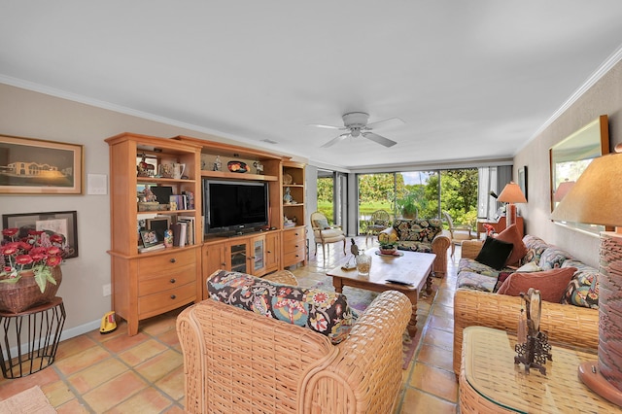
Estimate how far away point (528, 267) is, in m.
2.15
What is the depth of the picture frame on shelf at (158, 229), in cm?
297.7
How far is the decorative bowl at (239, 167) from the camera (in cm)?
377.7
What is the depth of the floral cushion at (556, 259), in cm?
235.0
